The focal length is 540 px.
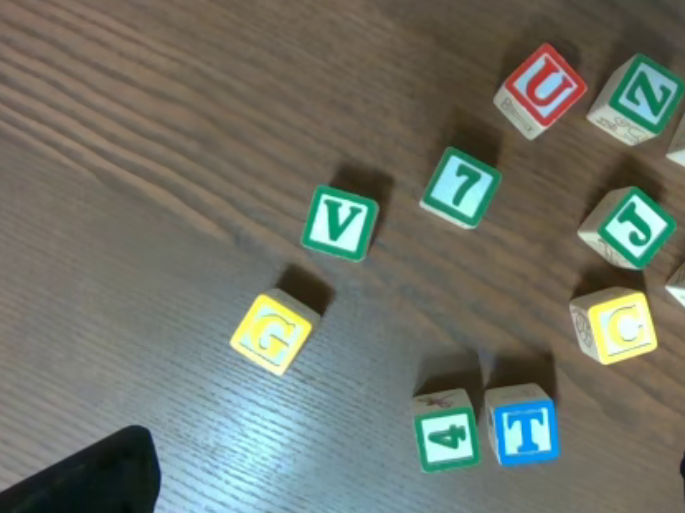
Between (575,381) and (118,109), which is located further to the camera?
(118,109)

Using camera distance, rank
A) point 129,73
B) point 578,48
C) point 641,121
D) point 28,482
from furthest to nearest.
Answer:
point 129,73 → point 578,48 → point 641,121 → point 28,482

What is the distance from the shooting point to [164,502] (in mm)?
305

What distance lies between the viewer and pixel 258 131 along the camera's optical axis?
11.47 inches

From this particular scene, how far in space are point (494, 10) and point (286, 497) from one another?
285 millimetres

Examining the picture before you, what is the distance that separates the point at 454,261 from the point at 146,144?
174mm

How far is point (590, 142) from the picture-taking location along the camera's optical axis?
0.27 meters

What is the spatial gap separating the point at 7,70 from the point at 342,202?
0.19 metres

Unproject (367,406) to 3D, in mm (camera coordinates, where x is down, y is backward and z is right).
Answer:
(82, -290, 14)

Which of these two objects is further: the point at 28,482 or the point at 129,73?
the point at 129,73

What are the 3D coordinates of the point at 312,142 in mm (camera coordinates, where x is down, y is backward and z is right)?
(-60, -288, -15)

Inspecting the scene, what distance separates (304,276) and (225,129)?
0.286 feet

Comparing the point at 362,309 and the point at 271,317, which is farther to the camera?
the point at 362,309

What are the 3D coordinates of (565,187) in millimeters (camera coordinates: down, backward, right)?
(-37, -274, 119)

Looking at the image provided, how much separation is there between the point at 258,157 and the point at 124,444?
216 mm

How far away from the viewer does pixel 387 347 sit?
288 mm

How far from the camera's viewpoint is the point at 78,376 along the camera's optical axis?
0.31 m

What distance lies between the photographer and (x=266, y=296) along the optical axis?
26.4 centimetres

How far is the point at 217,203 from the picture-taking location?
0.968 ft

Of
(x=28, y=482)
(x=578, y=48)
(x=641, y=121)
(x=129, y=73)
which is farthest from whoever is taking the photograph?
(x=129, y=73)

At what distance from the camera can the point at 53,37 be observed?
0.30 m

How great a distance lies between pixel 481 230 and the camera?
0.28 meters

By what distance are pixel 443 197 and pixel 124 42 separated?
18.6 cm
